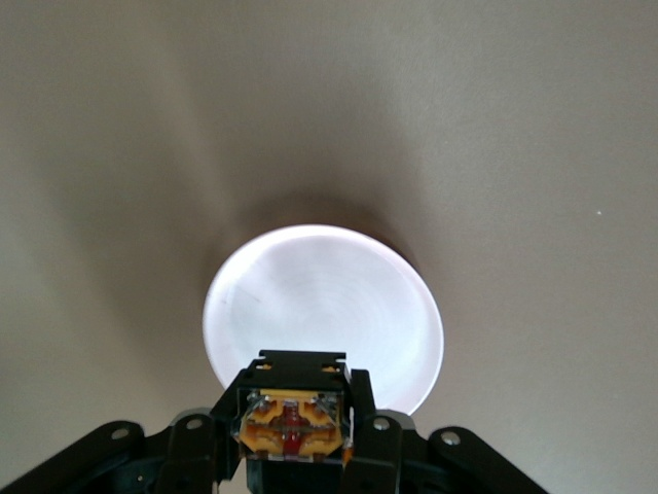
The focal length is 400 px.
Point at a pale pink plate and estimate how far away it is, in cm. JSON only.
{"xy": [324, 300], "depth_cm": 31.2}
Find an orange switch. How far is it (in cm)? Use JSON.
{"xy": [292, 424], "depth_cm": 12.0}
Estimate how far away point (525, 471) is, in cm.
33.6
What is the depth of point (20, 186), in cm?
32.5
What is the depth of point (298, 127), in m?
0.280
